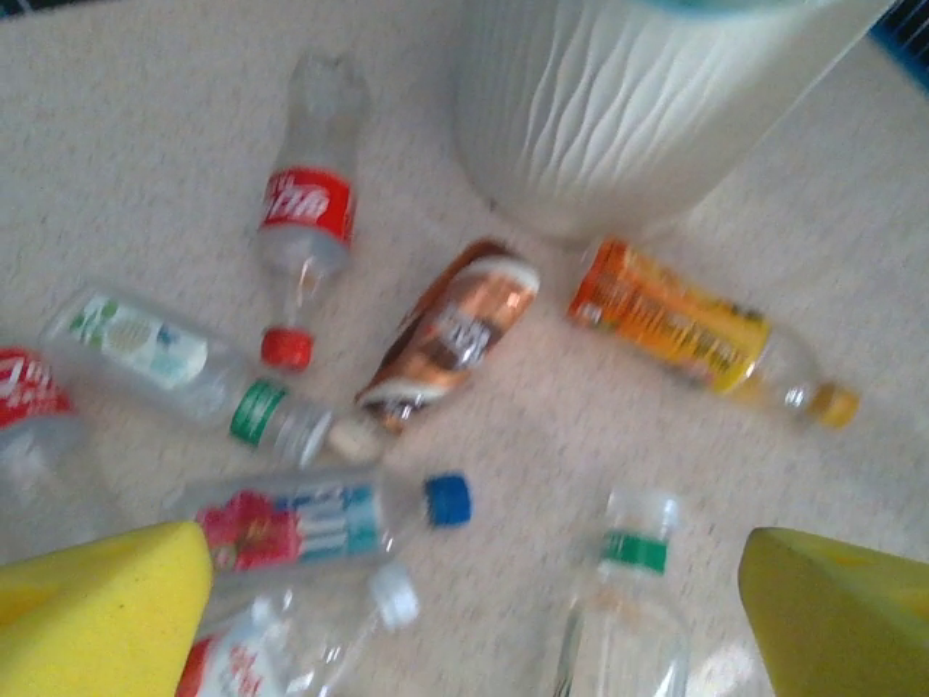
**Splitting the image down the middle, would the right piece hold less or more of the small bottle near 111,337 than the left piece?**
Less

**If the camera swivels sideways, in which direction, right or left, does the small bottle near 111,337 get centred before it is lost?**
Left

